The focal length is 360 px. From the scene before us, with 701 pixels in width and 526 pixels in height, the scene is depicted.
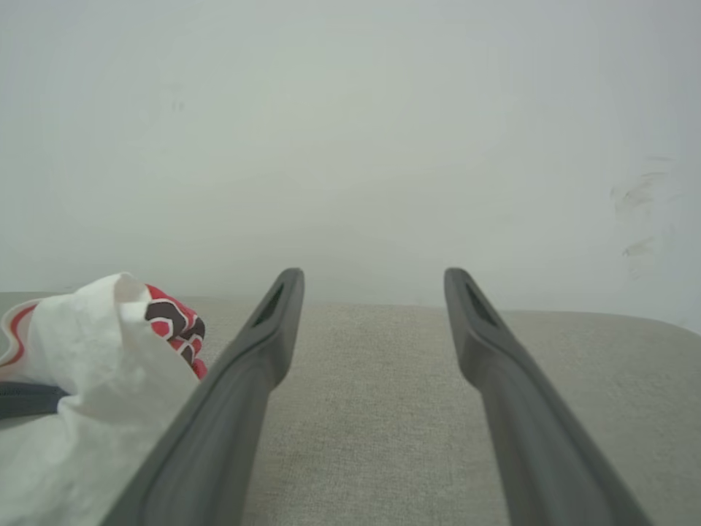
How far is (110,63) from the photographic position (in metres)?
0.571

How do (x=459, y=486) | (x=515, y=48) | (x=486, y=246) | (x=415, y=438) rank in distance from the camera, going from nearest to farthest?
(x=459, y=486) → (x=415, y=438) → (x=515, y=48) → (x=486, y=246)

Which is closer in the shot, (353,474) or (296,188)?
(353,474)

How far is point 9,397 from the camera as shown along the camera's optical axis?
6.27 inches

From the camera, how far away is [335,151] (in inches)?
22.19

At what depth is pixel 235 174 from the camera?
604 mm

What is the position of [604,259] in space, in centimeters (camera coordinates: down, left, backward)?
(-0.6, -41.7, -55.6)

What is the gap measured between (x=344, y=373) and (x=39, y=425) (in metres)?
0.211

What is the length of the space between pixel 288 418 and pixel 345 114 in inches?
17.26

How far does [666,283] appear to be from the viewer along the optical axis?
552 millimetres

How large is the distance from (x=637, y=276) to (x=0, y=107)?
3.758 feet

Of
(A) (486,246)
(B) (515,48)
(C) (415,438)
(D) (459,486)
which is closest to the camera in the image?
(D) (459,486)

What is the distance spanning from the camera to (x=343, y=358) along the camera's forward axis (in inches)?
13.55

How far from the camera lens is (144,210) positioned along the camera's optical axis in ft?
2.158

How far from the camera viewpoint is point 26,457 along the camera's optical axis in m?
0.153

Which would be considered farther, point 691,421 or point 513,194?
point 513,194

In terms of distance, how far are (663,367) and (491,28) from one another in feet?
1.525

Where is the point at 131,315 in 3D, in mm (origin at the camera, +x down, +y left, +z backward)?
(23, 97, -161)

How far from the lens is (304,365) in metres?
0.336

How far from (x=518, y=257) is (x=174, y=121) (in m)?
0.611

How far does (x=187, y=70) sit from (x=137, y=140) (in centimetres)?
15.1

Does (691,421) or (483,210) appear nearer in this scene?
(691,421)

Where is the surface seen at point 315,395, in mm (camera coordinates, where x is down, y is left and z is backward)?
(110, 29, -299)
